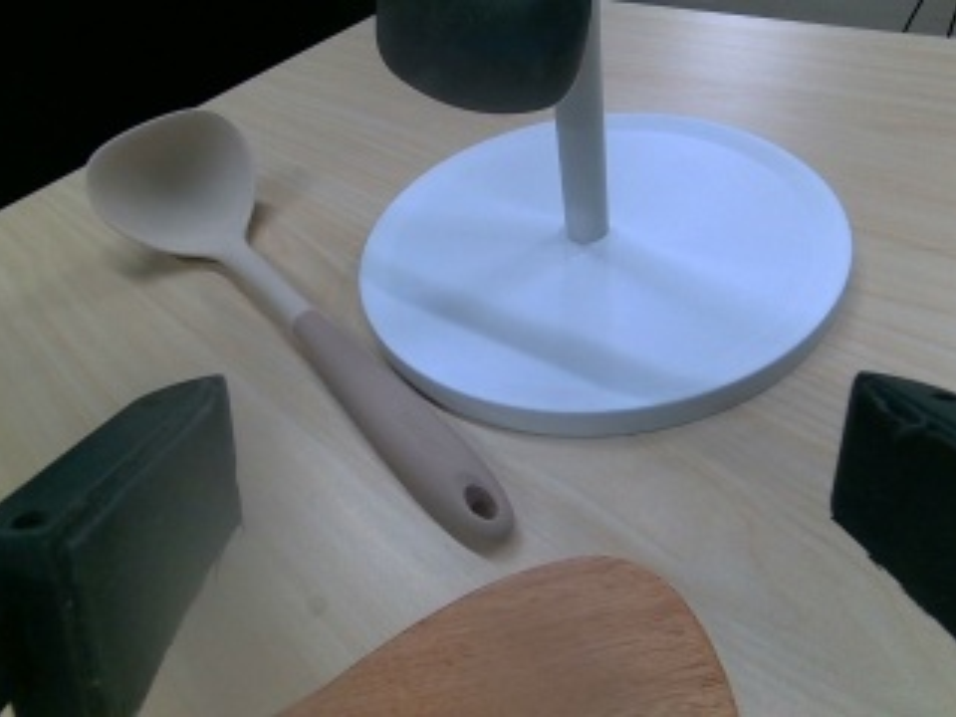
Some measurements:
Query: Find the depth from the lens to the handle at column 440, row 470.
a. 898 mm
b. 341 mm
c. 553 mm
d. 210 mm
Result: d
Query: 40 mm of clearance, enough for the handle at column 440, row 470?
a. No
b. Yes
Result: b
